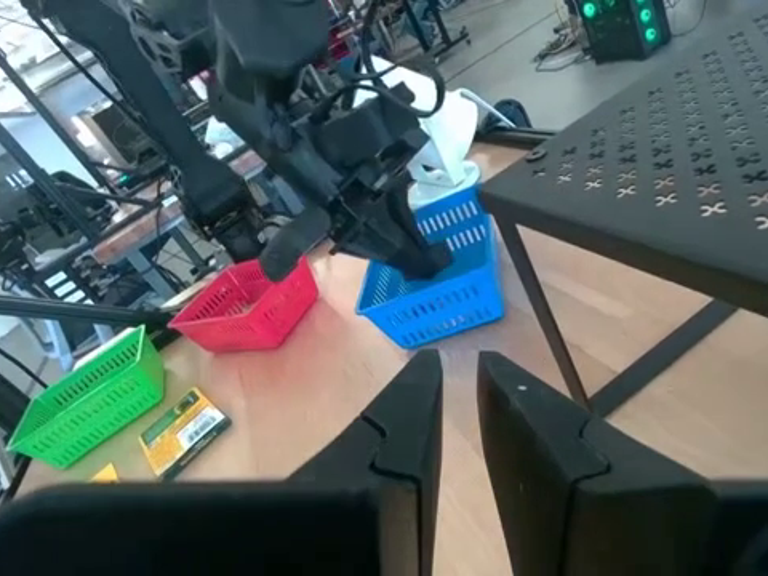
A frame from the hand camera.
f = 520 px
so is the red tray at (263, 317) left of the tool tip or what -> Yes
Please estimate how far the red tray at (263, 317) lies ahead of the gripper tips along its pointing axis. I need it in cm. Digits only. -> 37.9
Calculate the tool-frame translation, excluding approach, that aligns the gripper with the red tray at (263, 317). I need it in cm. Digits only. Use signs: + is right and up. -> [-16.4, -15.8]
